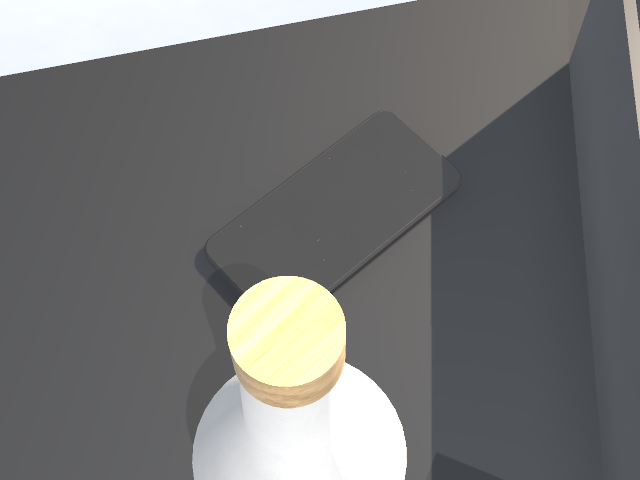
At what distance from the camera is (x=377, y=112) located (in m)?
0.633

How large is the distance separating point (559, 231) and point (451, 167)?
76mm

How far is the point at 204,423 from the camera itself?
0.347 m

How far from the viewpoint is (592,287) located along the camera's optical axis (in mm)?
572

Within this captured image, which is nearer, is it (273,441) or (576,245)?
(273,441)

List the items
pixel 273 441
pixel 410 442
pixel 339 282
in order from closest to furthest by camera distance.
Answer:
pixel 273 441 → pixel 410 442 → pixel 339 282

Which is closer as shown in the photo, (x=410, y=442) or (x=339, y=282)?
(x=410, y=442)

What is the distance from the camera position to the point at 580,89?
2.041ft

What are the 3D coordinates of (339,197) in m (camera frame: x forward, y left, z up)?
(0.604, -0.012, 0.026)

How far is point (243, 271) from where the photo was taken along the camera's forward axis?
581 millimetres

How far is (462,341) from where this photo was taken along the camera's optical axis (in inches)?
22.37

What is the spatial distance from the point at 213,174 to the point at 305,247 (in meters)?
0.081

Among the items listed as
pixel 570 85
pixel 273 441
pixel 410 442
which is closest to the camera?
pixel 273 441

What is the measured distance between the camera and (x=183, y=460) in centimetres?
53.8

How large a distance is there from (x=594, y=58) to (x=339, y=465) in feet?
1.208

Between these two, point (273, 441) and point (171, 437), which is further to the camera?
point (171, 437)

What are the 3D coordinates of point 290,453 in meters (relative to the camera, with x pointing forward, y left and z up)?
(0.292, 0.009, -0.063)

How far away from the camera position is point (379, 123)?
628 millimetres

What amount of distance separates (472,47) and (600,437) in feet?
0.896

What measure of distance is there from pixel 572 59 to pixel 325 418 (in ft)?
1.446

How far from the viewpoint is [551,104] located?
0.644 m

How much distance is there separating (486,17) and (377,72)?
0.291ft

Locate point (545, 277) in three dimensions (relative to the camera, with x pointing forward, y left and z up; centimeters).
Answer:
(58.6, -13.4, -2.2)
